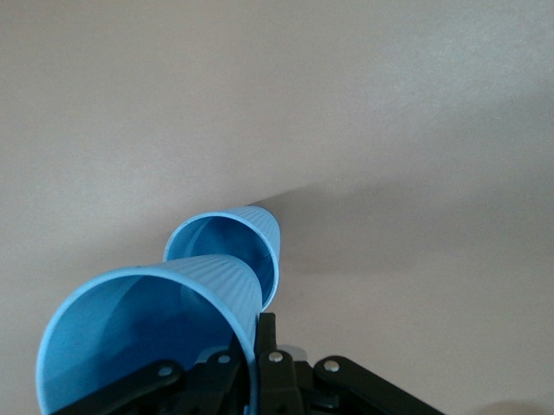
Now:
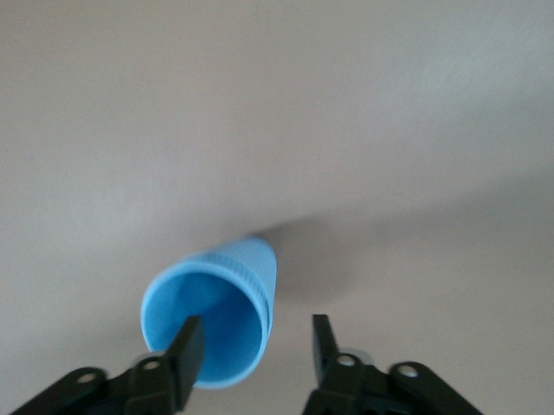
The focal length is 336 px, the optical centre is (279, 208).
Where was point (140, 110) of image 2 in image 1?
[145, 77]
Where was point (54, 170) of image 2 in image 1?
[58, 139]
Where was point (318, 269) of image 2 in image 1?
[321, 238]
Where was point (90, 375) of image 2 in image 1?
on the gripper
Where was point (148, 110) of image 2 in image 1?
[153, 77]
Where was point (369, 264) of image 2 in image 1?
[372, 233]
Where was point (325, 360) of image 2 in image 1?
on the gripper
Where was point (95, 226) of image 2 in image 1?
[99, 196]
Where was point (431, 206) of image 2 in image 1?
[435, 175]
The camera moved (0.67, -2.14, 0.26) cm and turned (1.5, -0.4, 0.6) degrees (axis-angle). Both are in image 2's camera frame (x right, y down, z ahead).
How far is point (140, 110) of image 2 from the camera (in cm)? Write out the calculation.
In image 1: (145, 77)
Lens distortion: small
Corrected for the turn = (145, 77) rotated by (-1.5, 0.4, -0.6) degrees = (148, 89)
Shift in y = 89 − 110 = -21 px
Pixels from centre = 89 − 208 = -119 px
Depth = (focal length × move down − pixels from centre × move ahead) / shift = (336 × (-2.14) − (-119) × 0.26) / (-21) = (-719.04 − (-30.94)) / (-21) = -688.1 / (-21) = 32.8 cm
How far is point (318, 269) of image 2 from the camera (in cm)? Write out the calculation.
In image 1: (321, 238)
Lens distortion: small
Corrected for the turn = (321, 238) rotated by (-1.5, 0.4, -0.6) degrees = (324, 246)
Shift in y = 246 − 269 = -23 px
Pixels from centre = 246 − 208 = 38 px
Depth = (focal length × move down − pixels from centre × move ahead) / shift = (336 × (-2.14) − 38 × 0.26) / (-23) = (-719.04 − 9.88) / (-23) = -728.92 / (-23) = 31.7 cm
